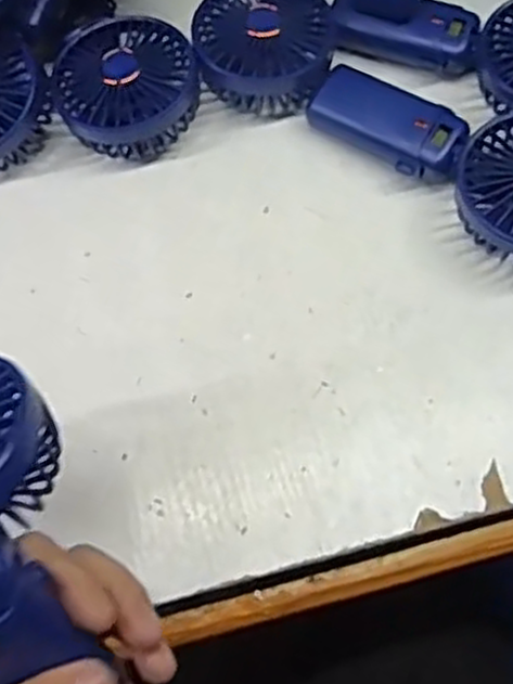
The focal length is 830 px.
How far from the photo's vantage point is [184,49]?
490mm

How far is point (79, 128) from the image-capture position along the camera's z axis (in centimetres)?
47.5

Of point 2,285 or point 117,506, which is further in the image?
point 2,285

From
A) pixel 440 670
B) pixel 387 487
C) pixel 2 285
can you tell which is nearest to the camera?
pixel 387 487

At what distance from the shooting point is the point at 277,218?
487 millimetres

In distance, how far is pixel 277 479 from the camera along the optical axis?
44.0 centimetres

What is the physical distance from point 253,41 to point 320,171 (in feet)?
0.292

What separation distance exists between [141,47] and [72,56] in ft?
0.143

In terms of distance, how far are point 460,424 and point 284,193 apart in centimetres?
16.6

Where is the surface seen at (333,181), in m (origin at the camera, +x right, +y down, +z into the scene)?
(0.047, -0.097, 0.490)

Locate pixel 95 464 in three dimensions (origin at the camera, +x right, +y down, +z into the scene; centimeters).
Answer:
(-8.3, 6.2, 44.5)

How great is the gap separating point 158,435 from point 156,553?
0.191 feet

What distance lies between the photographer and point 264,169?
496mm

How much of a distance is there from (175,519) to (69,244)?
0.170 metres

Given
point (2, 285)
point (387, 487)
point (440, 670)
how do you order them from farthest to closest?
point (440, 670), point (2, 285), point (387, 487)

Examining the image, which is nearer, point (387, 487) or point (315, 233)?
point (387, 487)

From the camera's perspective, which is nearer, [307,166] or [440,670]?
[307,166]

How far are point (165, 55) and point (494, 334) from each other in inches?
10.01

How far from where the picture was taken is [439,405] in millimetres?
447

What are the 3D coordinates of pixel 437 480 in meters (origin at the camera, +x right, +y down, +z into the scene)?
(0.092, 0.068, 0.436)

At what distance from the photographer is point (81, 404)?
45.3 centimetres

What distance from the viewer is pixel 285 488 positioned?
43.9cm

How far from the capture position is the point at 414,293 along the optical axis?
467 millimetres
